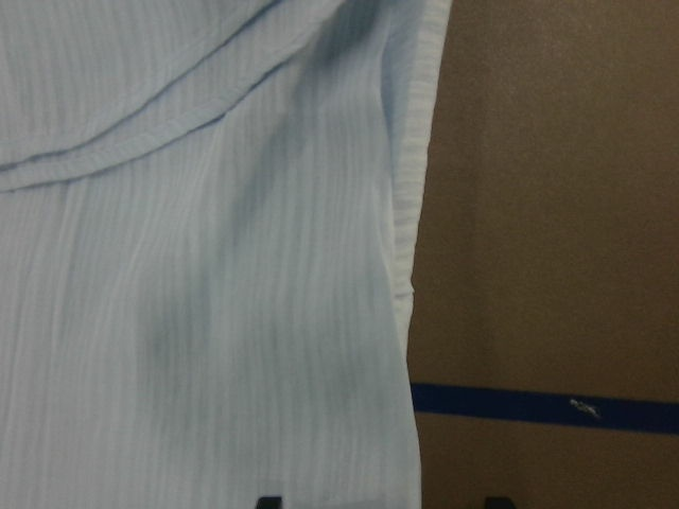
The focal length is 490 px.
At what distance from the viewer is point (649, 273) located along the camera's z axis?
156 millimetres

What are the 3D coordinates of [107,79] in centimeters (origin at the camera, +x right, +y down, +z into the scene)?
(-9.3, -6.9, 19.5)

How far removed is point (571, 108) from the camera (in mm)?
164

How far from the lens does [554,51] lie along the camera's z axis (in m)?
0.166

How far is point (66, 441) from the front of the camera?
7.24 inches

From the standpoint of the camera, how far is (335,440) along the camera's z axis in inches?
6.49

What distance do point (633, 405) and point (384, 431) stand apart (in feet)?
0.258

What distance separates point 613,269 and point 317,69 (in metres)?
0.121

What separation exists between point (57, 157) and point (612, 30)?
210 mm

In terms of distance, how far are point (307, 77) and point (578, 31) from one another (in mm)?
94

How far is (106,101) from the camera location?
0.194m

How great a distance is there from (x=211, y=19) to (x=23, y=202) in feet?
0.343

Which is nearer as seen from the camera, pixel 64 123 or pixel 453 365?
pixel 453 365

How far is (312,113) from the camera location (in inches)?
6.88

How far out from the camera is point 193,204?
183 mm

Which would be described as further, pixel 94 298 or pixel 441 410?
pixel 94 298

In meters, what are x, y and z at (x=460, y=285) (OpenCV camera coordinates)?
(0.041, 0.011, 0.166)

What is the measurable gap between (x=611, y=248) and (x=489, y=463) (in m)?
0.080

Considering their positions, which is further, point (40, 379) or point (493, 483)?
point (40, 379)

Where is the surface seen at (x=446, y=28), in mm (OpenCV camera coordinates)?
(36, -76, 166)

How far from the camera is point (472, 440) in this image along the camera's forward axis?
0.530ft
